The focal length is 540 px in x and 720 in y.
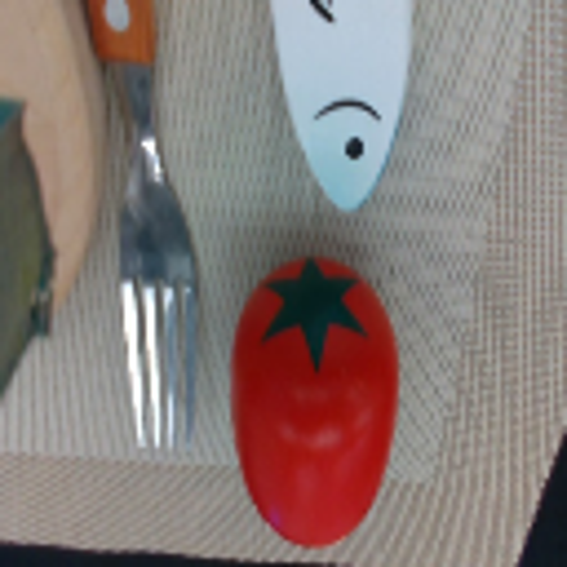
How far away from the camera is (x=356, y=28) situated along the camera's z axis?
11.4 cm

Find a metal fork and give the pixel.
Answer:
(152, 267)

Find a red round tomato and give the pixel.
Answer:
(316, 405)

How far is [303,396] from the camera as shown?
0.130 meters
